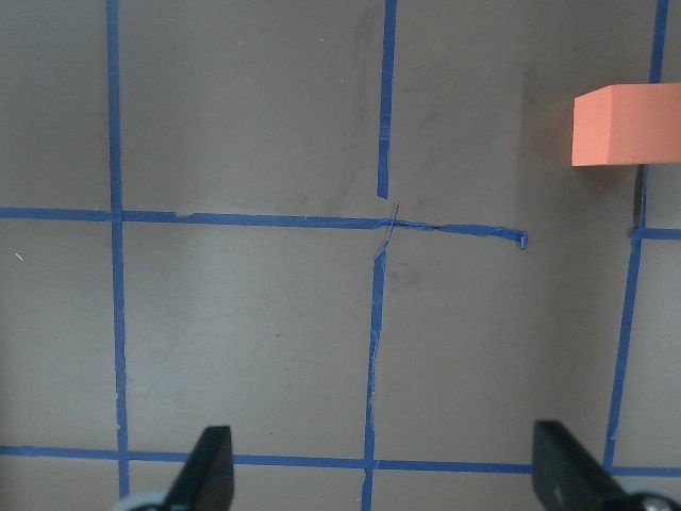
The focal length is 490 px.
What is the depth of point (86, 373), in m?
0.477
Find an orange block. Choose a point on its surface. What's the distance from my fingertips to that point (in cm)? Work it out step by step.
Where the fingertips would meet: pixel (379, 435), depth ≈ 16.0 cm
Orange block: pixel (628, 125), depth ≈ 38.2 cm
Ahead = object depth − fingertip depth = 38.2 − 16.0 = 22.2 cm
Right of the fingertips ≈ 21.0 cm
Down from the fingertips ≈ -16.0 cm
Straight-line distance = √(ahead² + right² + down²) = √(22.2² + 21.0² + (-16.0)²) = 34.5 cm
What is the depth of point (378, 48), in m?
0.430
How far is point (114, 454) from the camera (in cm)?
49.0
